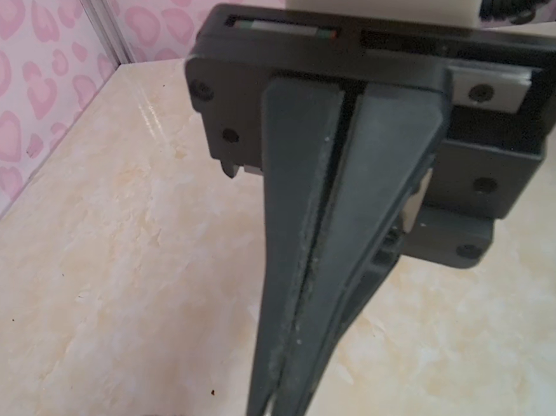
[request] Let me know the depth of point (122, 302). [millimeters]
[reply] 435 mm
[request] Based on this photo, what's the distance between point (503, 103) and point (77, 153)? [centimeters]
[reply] 64.7 cm
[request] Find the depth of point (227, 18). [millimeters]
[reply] 130 mm
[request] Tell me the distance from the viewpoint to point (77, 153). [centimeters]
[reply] 64.6 cm
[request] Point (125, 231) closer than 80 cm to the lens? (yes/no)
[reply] yes
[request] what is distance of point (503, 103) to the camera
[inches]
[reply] 4.7 in
